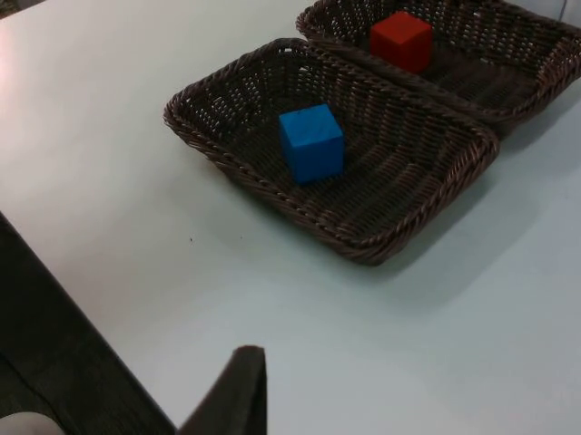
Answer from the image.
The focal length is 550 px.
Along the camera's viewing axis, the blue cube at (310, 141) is 51 cm out.
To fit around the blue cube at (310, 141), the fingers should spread 6 cm.
